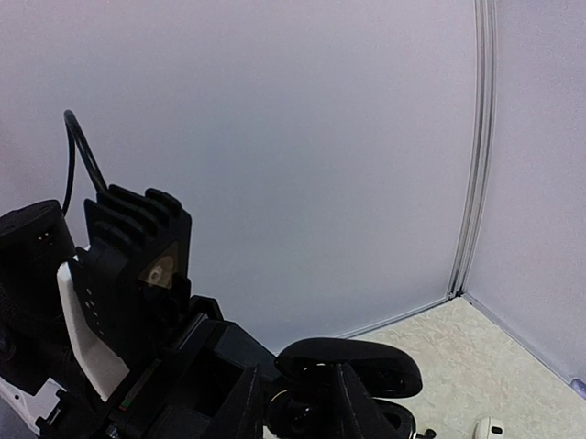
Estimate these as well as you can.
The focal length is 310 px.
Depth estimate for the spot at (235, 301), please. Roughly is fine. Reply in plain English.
It's 506mm away.
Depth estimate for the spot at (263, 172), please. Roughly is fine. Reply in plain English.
It's 446mm away.
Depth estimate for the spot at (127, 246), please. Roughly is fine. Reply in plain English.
It's 69mm away.
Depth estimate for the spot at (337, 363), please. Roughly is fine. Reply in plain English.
It's 97mm away.
